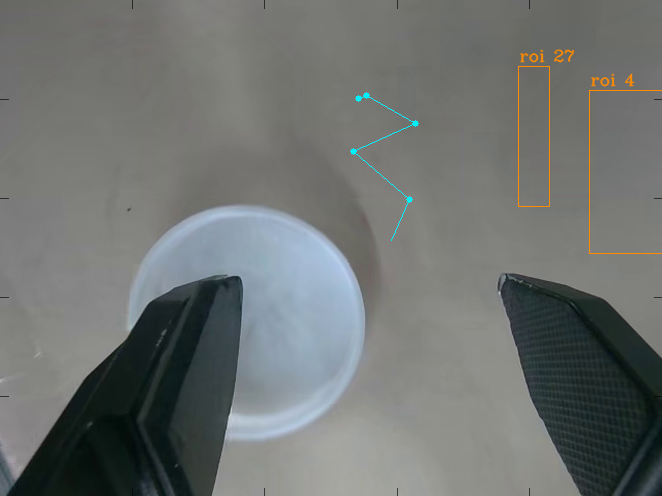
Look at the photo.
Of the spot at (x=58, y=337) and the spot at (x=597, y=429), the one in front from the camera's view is the spot at (x=597, y=429).
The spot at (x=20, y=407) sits 0.14 m from the camera.
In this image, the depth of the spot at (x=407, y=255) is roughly 0.13 m.
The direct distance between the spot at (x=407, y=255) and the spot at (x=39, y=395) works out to 0.13 m.
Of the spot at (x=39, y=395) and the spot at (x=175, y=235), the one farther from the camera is the spot at (x=39, y=395).
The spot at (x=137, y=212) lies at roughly 0.13 m from the camera.
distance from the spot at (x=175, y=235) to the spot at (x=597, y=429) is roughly 0.11 m
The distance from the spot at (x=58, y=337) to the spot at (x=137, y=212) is 0.05 m.
